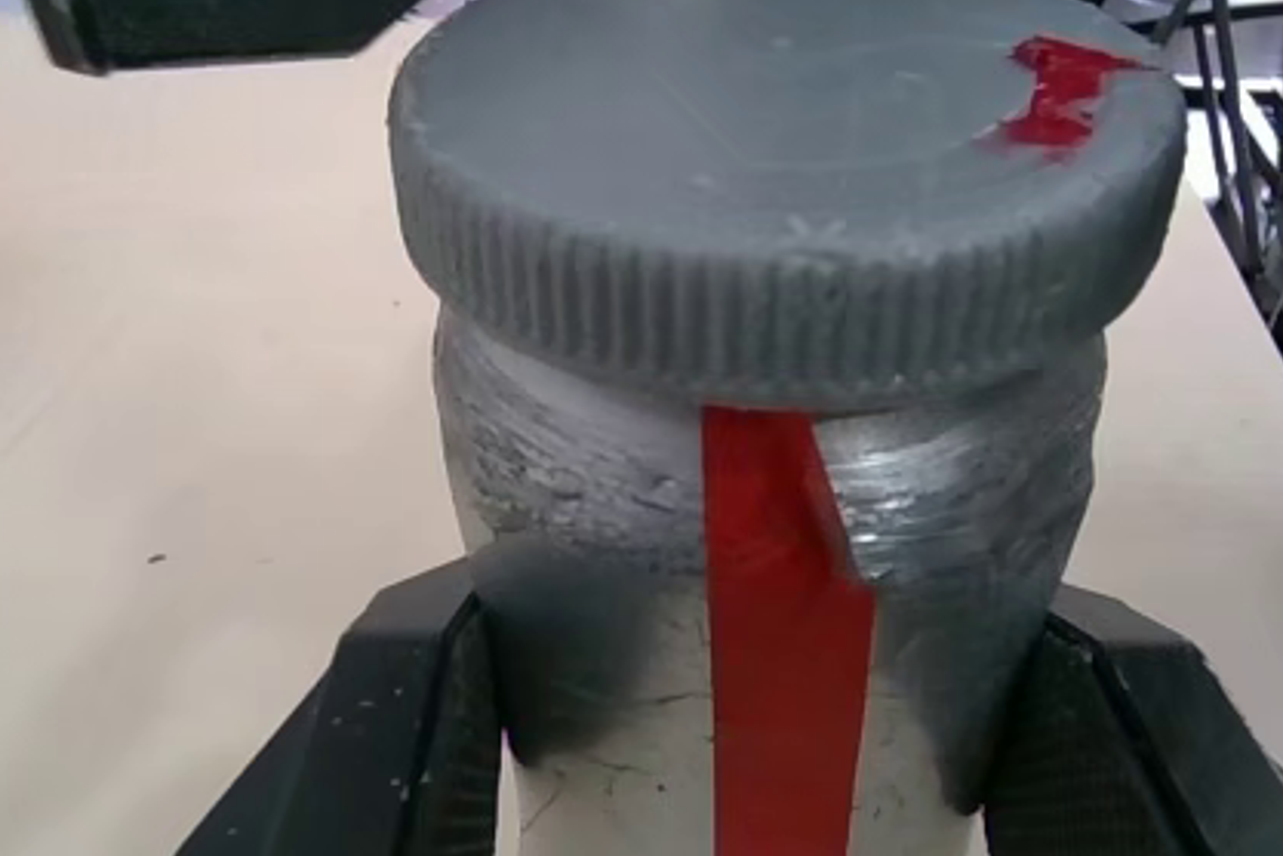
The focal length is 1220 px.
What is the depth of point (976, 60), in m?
0.07
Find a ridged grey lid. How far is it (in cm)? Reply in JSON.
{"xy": [733, 177], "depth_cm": 6.2}
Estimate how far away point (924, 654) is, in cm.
7.2
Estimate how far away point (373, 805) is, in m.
0.07
